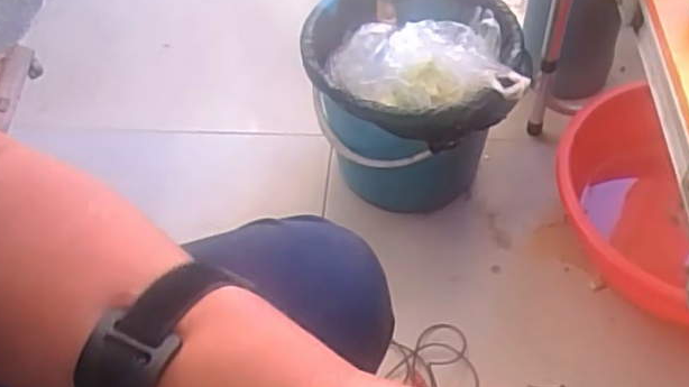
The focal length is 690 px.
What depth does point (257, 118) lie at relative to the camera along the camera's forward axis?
1.162 meters

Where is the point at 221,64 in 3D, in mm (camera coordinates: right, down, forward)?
(-224, -238, 1270)

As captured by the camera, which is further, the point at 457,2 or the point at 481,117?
the point at 457,2

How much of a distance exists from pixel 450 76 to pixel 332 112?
0.158m

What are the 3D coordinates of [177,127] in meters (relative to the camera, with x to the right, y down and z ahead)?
(-0.274, -0.110, 1.153)

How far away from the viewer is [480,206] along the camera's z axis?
3.353 ft

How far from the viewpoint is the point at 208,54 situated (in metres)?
1.288

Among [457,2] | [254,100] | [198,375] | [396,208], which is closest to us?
[198,375]

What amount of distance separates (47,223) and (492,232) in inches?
30.21

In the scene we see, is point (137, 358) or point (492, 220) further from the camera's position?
point (492, 220)

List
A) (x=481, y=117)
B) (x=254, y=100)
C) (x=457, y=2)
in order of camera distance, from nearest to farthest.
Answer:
1. (x=481, y=117)
2. (x=457, y=2)
3. (x=254, y=100)

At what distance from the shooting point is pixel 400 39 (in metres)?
0.903

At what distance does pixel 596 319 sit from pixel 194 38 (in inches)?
34.87

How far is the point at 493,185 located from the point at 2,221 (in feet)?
2.787

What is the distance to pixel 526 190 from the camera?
1039 millimetres

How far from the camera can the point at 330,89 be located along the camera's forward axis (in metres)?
0.849

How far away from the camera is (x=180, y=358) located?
27.2cm

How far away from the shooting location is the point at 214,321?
0.277 m

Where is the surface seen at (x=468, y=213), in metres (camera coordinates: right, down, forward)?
(0.184, 0.029, 1.011)

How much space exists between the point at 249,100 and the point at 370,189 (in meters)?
0.297

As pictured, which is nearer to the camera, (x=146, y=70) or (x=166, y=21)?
(x=146, y=70)

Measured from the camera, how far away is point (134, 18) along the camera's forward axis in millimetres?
1349

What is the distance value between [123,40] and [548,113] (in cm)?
77.8
